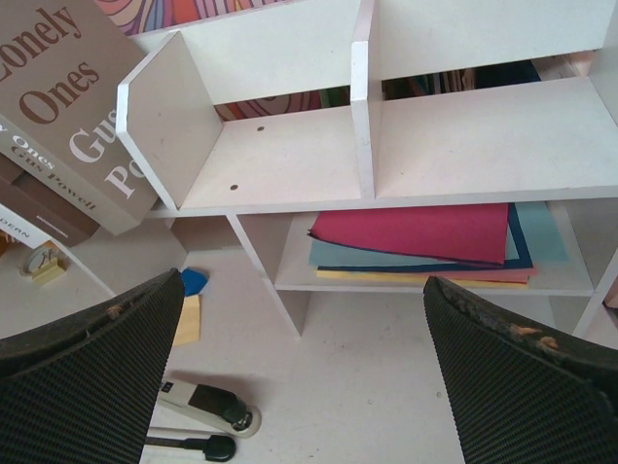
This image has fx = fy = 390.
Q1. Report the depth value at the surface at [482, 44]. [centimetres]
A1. 33.4

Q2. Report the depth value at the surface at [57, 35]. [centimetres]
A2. 31.5

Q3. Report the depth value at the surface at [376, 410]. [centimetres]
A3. 43.6

